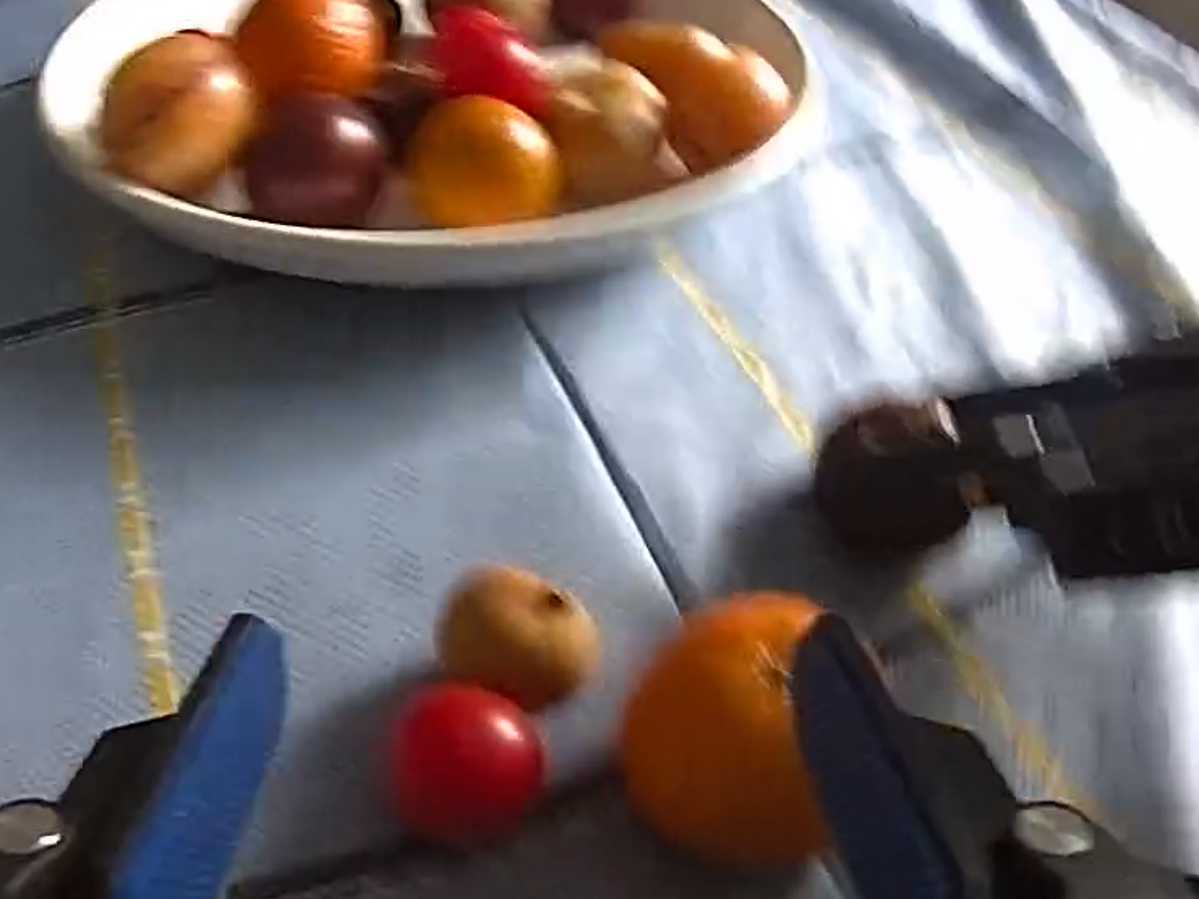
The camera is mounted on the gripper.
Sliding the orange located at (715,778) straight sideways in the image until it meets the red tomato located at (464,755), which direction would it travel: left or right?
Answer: left
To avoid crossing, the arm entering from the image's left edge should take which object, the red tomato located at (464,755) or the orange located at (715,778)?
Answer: the red tomato
